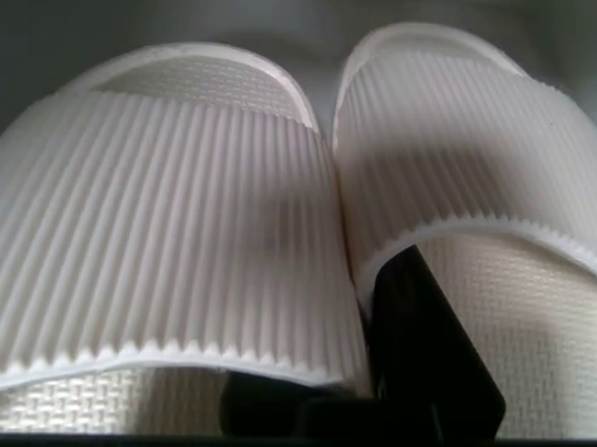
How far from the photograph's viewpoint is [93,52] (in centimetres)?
19.4

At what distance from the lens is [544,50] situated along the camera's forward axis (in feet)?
0.667

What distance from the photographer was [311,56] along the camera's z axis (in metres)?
0.205

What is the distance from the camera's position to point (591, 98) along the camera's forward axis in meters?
0.174

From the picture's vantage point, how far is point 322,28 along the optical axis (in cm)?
21.0
